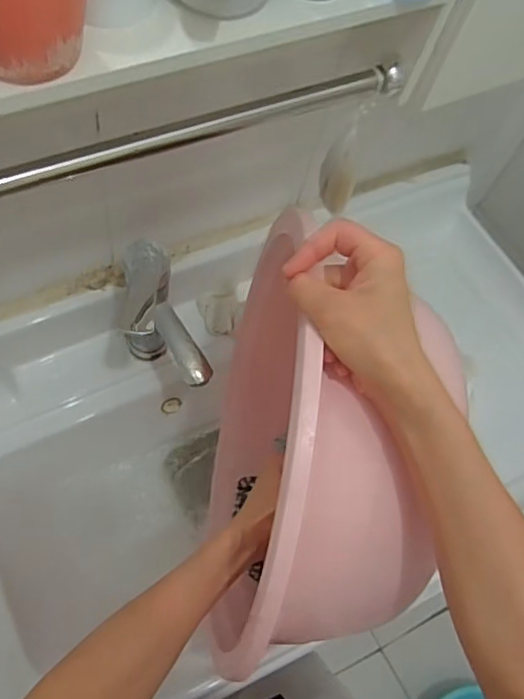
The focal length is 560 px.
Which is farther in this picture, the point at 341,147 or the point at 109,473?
the point at 109,473

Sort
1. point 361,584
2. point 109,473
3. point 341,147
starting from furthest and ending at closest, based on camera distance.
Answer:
point 109,473 > point 341,147 > point 361,584

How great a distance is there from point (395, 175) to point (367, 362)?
1.720 ft

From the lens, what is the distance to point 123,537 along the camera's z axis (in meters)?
0.719

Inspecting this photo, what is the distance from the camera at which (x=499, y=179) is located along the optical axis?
0.988m

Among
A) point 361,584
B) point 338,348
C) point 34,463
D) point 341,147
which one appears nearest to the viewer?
point 338,348

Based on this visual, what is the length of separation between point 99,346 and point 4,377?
0.122 m

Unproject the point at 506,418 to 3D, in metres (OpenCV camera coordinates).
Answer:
(0.311, 0.099, 0.766)

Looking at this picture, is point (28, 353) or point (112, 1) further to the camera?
point (28, 353)

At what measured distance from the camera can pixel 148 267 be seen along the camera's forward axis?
0.548 m

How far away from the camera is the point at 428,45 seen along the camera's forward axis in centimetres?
50.3

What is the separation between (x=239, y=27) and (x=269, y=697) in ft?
2.280

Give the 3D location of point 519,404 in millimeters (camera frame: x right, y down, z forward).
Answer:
(324, 81, 764)

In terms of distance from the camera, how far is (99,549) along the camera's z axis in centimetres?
69.6

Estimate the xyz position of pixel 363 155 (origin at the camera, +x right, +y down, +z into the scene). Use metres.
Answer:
(0.113, -0.221, 0.727)

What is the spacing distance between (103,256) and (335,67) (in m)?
0.303

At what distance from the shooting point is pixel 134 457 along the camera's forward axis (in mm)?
742

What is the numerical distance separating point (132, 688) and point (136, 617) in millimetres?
45

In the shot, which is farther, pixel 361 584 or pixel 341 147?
pixel 341 147

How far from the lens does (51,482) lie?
26.22 inches

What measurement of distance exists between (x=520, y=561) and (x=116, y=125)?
45.6 cm

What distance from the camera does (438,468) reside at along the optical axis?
1.080 ft

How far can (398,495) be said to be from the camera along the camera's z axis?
0.374m
